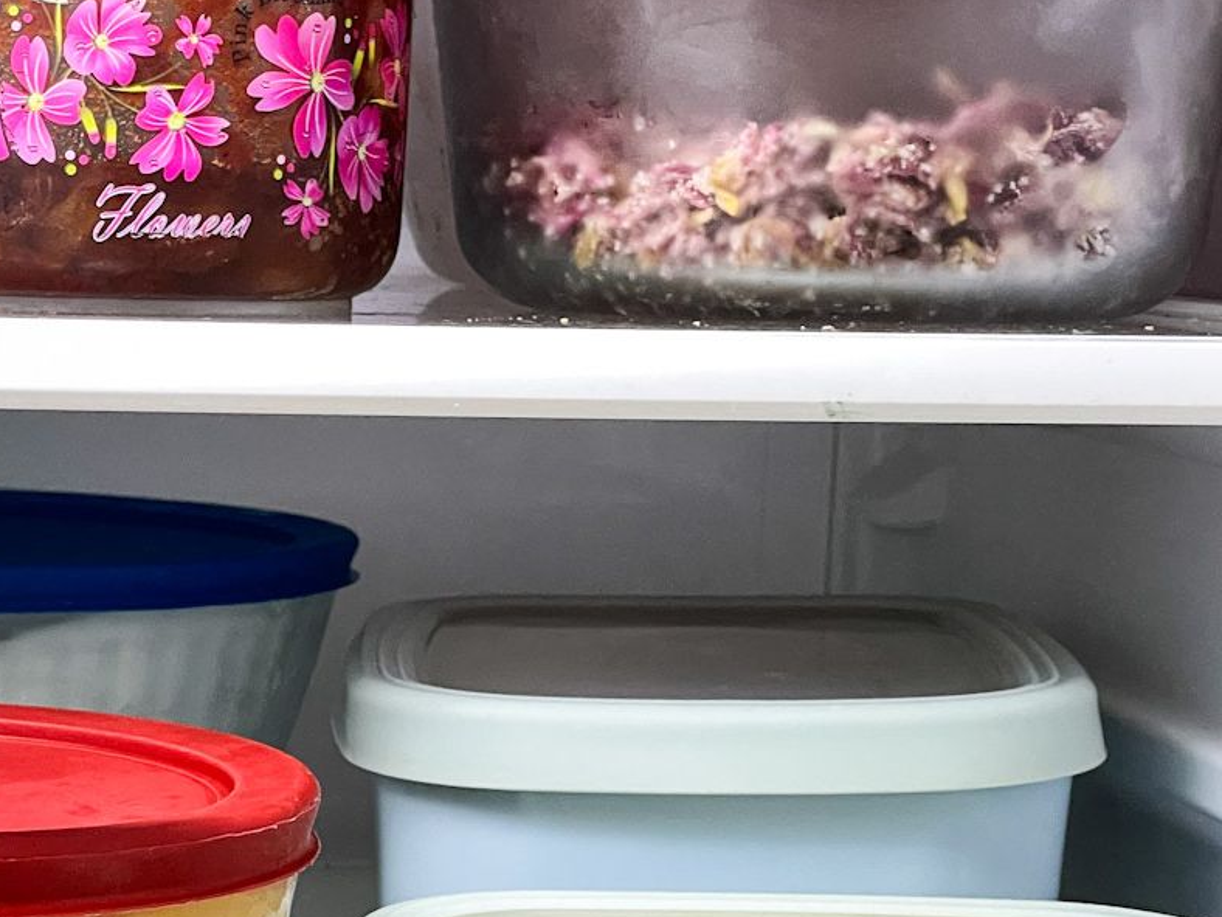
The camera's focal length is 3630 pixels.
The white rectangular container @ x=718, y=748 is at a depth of 740 millimetres.
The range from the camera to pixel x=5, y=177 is 674 millimetres.
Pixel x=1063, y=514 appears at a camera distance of 861 millimetres.
